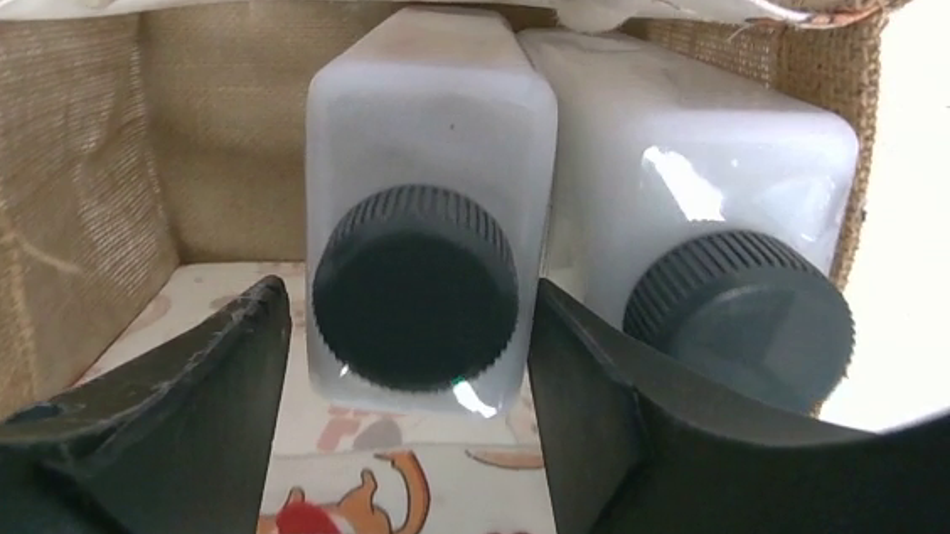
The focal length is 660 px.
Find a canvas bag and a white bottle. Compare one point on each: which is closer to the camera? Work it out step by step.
Canvas bag: pixel (71, 152), depth ≈ 21.6 cm
White bottle: pixel (432, 120), depth ≈ 11.5 cm
Compare the depths: 11.5 < 21.6
Answer: white bottle
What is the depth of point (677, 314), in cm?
10.7
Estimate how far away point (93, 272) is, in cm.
22.4
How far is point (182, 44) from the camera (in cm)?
27.2
